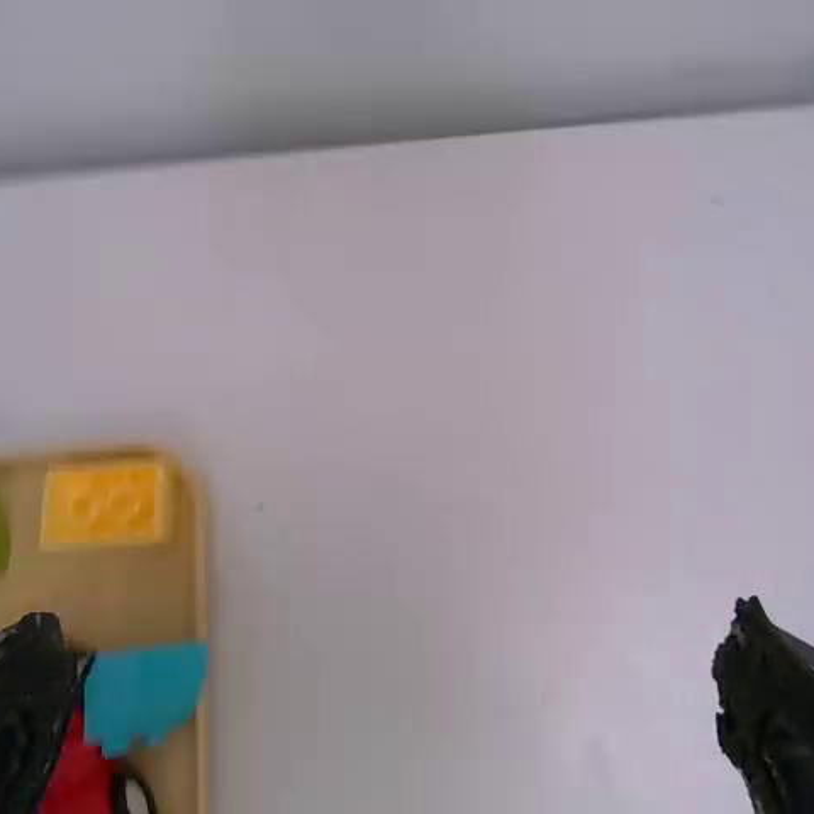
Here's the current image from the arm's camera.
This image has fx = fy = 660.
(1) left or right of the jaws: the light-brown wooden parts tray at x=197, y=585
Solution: left
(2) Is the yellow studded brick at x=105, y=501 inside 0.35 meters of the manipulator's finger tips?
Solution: yep
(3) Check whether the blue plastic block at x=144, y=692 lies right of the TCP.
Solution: nope
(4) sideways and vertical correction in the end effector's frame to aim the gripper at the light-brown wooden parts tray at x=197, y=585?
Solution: left by 0.078 meters / down by 0.112 meters
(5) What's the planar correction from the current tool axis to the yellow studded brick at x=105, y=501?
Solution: left by 0.114 meters / down by 0.077 meters
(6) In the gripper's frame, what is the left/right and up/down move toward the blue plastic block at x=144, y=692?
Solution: left by 0.086 meters / down by 0.119 meters
